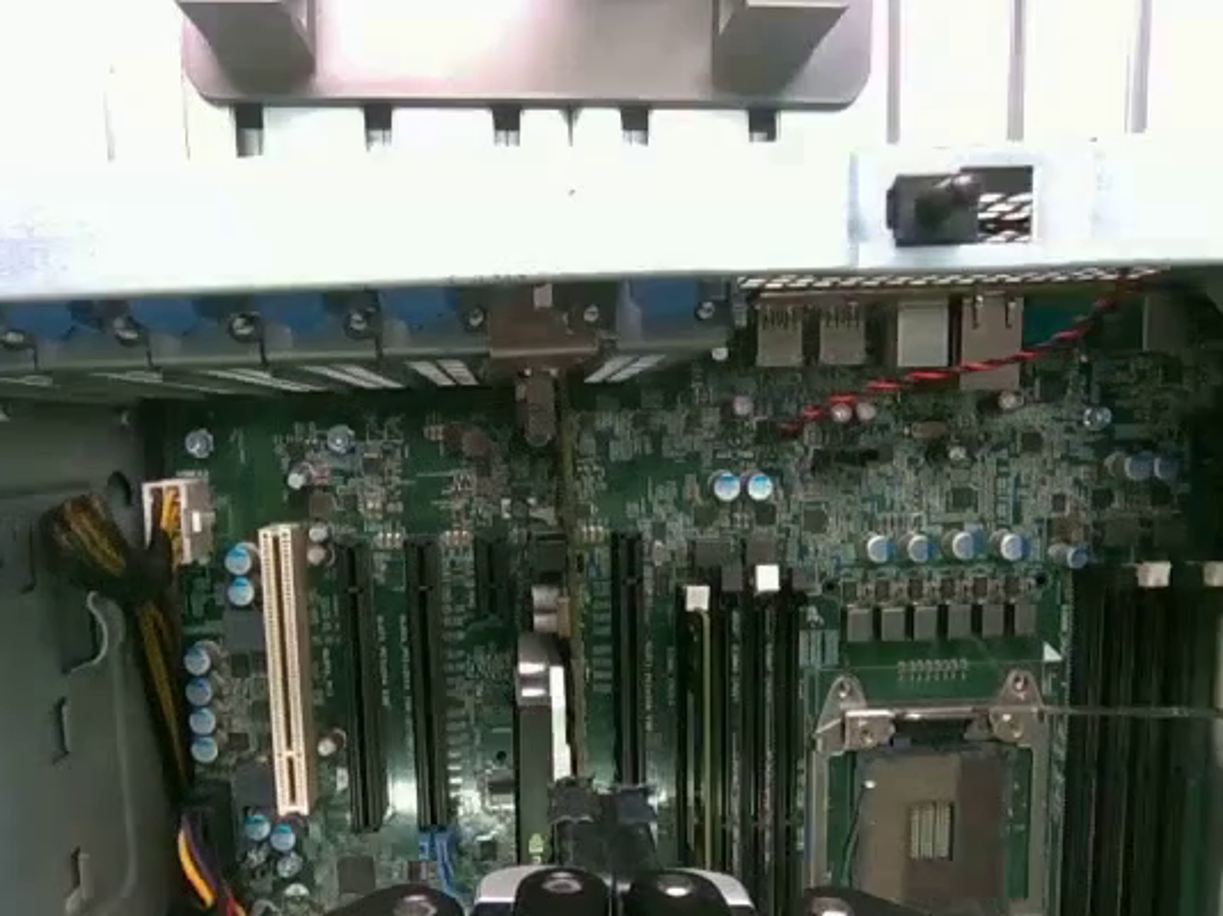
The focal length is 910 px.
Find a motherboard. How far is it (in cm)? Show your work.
Location: (743, 582)
Edges: (184, 614), (1072, 625)
Apparent size = √((1072 - 184)² + (625 - 614)²) = 888 px
Real size ≈ 27.5 cm
Depth = focal length × real size / apparent size = 910 × 27.5 / 888 = 28.2 cm
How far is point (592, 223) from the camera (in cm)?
11.7
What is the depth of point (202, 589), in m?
0.272
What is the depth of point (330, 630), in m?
0.274
